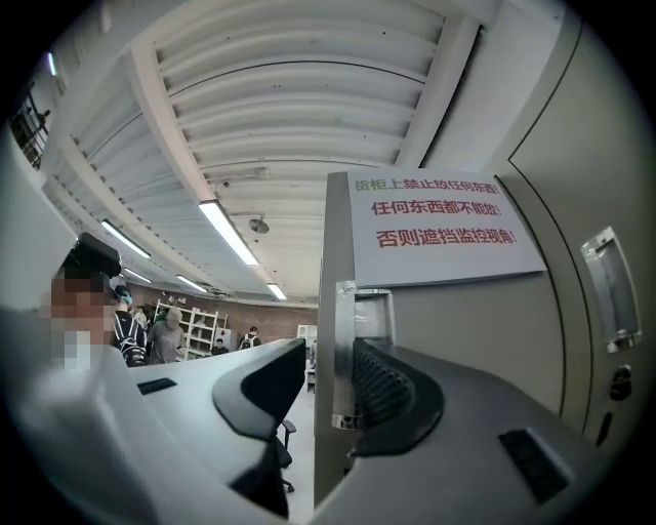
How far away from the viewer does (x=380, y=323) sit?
0.110 meters

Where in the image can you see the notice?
[442,226]

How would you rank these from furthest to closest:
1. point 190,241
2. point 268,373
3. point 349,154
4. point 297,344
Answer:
point 190,241, point 349,154, point 297,344, point 268,373

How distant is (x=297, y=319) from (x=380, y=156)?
192.67 inches

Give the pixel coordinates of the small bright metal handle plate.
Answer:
(370, 312)

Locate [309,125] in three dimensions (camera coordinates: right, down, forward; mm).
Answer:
(-137, -992, 877)

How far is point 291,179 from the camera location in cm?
131.1

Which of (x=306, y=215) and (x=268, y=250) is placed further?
(x=268, y=250)

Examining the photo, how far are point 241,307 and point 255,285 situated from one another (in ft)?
4.628

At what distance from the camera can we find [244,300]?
4.706m

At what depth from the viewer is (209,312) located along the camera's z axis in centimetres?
461.1

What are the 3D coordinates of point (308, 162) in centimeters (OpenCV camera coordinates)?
(-17.0, -85.8, 115.1)

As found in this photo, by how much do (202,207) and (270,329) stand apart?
178.97 inches

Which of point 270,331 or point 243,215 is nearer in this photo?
point 243,215

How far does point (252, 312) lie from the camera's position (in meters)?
4.848

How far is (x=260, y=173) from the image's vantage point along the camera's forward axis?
1.223 m

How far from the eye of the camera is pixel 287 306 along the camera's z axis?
5.006 meters

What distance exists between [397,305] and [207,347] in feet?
19.298

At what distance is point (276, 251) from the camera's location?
2528mm
